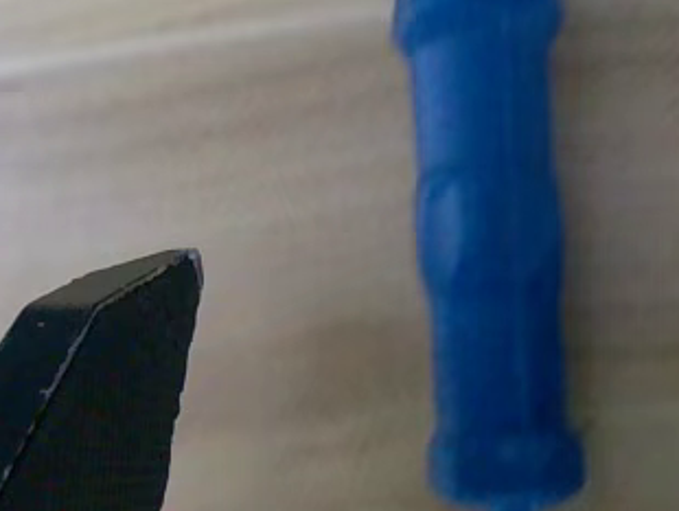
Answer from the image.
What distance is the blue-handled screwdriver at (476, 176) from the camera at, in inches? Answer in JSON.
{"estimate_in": 3.9}
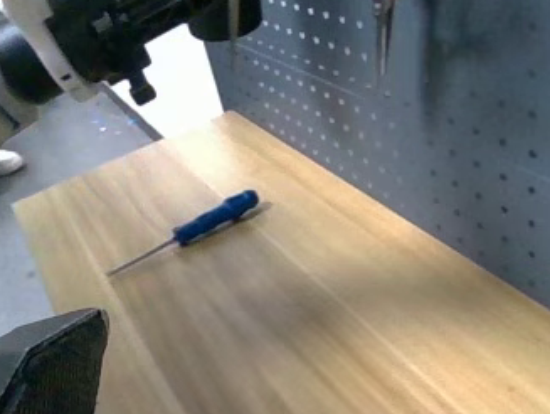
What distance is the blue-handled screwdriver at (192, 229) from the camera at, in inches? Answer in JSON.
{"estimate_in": 23.7}
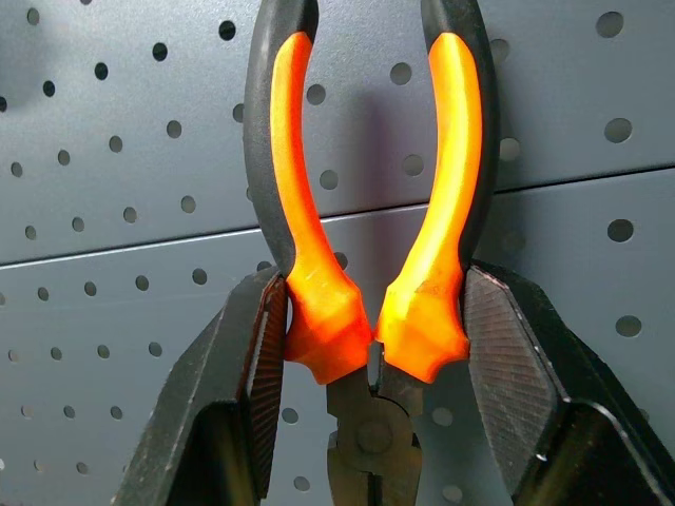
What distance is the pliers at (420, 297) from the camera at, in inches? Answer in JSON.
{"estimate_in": 3.4}
